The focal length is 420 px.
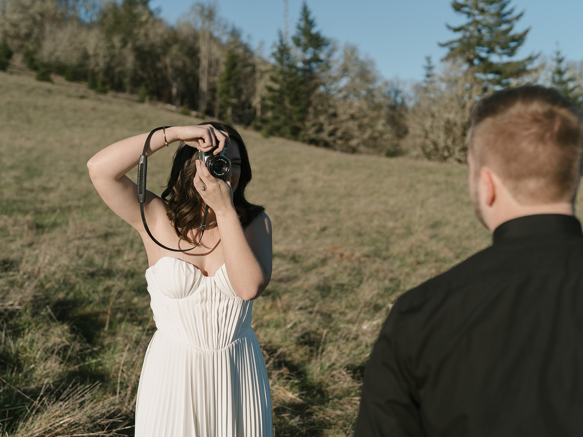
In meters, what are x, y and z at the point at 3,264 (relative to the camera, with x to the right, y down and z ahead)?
(-3.25, 0.52, 4.80)

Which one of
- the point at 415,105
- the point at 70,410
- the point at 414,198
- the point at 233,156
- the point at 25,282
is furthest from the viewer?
the point at 415,105

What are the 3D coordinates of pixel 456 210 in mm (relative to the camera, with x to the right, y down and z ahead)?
(4951, -246, 12552)

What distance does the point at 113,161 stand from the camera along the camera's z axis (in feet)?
6.28

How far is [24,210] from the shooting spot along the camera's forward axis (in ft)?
25.5

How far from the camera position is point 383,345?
100cm

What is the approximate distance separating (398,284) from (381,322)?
166 centimetres

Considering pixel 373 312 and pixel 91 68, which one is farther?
pixel 91 68

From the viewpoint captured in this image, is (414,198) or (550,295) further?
(414,198)

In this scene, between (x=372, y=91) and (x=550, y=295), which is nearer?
(x=550, y=295)

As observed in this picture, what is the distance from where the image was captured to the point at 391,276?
6.70 meters

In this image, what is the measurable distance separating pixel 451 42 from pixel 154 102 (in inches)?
1063

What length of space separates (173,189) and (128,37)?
50.0 metres

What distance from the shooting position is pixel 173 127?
6.43ft

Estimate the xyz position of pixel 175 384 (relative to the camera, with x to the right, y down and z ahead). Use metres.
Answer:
(-0.52, 0.75, 1.91)

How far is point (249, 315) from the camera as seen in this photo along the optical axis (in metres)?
2.14

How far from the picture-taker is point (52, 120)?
2179cm

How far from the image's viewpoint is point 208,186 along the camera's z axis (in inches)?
68.3

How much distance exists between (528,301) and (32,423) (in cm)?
281

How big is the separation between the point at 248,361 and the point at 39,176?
1102 centimetres

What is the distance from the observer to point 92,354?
138 inches

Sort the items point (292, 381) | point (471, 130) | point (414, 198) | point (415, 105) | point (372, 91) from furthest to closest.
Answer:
point (372, 91), point (415, 105), point (414, 198), point (292, 381), point (471, 130)

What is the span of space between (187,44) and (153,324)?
47091 millimetres
